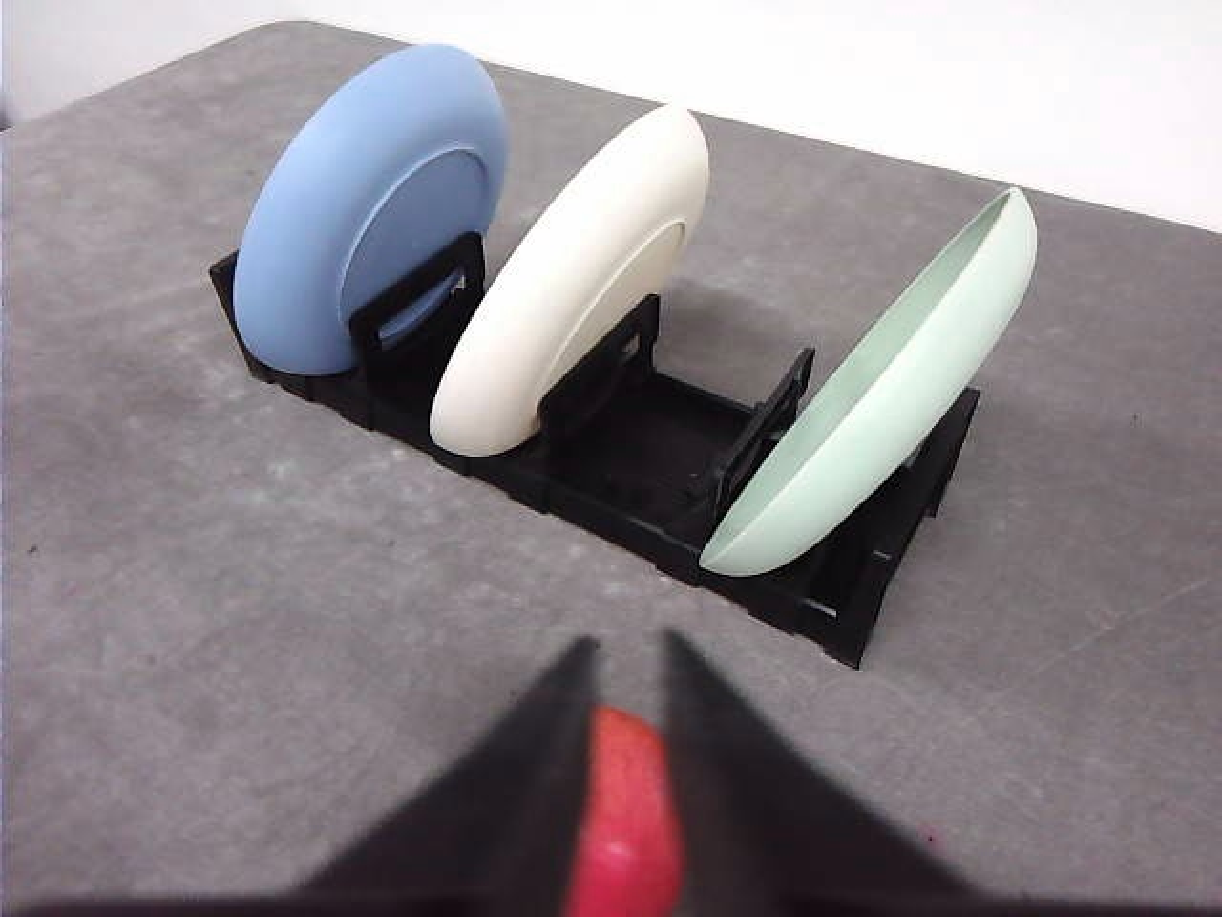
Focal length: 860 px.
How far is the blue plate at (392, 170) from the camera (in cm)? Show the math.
Physical span: about 17.8 cm
Edges: (241, 333), (489, 81)
Span in pixels = sqrt((489 - 241)^2 + (333 - 81)^2) = 354 px
Distance from the camera = focal length * physical span / span in pixels = 860 * 17.8 / 354 = 43.2 cm
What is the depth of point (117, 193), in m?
0.698
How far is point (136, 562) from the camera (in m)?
0.436
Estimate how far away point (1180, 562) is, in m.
0.428
